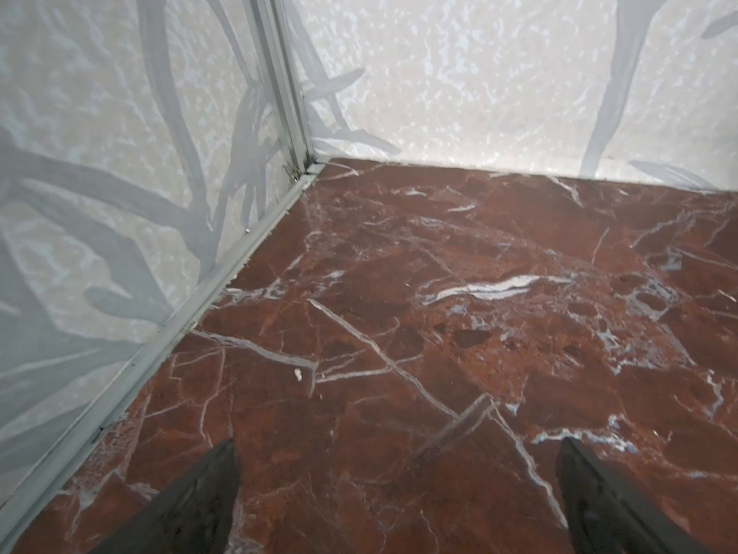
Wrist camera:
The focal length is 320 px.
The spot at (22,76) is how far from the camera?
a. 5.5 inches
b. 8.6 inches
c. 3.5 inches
b
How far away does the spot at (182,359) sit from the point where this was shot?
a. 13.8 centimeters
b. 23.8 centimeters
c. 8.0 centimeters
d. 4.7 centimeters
b
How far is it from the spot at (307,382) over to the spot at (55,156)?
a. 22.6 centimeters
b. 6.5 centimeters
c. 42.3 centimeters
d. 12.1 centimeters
a
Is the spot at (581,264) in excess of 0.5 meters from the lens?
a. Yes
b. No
b
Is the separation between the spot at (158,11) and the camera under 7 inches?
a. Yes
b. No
b
